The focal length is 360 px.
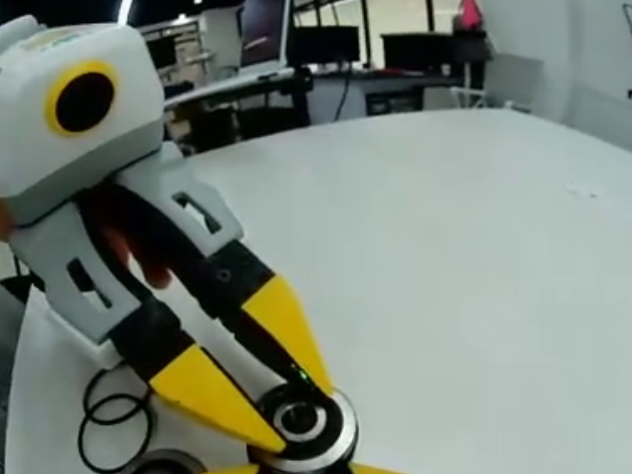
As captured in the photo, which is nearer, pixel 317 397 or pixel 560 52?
pixel 317 397

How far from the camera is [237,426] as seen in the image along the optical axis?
0.102 metres

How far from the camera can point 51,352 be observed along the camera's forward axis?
17.8 centimetres

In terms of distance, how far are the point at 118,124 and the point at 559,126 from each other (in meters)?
1.033

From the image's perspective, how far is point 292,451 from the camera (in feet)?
0.353

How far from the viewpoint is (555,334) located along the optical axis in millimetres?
167

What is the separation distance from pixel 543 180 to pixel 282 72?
466 mm

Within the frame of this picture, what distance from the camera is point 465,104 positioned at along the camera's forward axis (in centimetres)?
210.8

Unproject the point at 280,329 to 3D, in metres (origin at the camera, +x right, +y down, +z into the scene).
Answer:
(-0.013, 0.034, 0.129)

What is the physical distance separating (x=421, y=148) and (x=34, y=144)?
486mm

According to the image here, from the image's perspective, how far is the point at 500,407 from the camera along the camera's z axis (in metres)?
0.132

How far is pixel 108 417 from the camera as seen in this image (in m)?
0.137

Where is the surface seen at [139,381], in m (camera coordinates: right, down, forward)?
(-0.093, 0.073, 0.159)

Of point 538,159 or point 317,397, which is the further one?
point 538,159

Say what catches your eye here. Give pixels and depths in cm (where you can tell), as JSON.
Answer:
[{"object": "metal wheel", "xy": [310, 431], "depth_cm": 11.3}, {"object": "rubber rings", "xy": [111, 426]}]

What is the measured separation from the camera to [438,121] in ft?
2.214

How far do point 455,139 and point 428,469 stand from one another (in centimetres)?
53.5

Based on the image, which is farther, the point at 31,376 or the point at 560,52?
the point at 560,52
